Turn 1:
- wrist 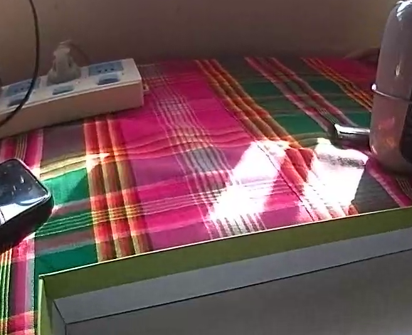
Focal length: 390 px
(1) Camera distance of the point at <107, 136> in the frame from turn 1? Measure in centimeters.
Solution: About 30.0 cm from the camera.
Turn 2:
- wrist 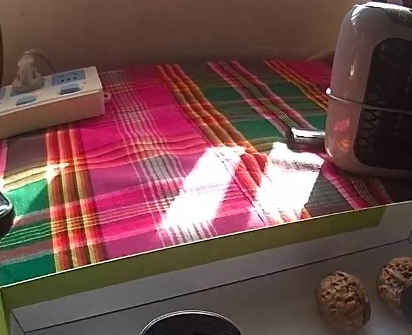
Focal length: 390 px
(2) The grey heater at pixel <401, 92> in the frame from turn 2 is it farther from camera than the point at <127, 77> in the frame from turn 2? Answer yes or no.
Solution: No.
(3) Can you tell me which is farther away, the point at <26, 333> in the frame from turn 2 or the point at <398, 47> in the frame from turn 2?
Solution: The point at <398, 47> in the frame from turn 2 is the more distant one.
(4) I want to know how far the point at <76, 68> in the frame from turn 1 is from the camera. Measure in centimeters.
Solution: It's about 36.0 cm away.
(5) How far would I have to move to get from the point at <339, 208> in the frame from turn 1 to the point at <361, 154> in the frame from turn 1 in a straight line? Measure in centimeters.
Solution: Roughly 7.7 cm.
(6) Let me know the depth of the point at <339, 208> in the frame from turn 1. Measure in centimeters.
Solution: That's 23.2 cm.
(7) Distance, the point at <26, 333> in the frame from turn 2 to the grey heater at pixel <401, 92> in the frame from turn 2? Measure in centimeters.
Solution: Estimated: 26.8 cm.
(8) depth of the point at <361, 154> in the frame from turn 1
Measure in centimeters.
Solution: Approximately 28.8 cm.
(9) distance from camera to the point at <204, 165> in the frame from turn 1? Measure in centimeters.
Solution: The point at <204, 165> in the frame from turn 1 sits about 26.6 cm away.
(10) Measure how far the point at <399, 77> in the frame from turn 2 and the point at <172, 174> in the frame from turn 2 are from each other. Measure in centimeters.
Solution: I get 16.9 cm.
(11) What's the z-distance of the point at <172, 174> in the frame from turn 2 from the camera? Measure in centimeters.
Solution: The depth is 26.9 cm.
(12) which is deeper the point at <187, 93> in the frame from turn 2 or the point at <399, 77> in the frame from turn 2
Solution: The more distant is the point at <187, 93> in the frame from turn 2.
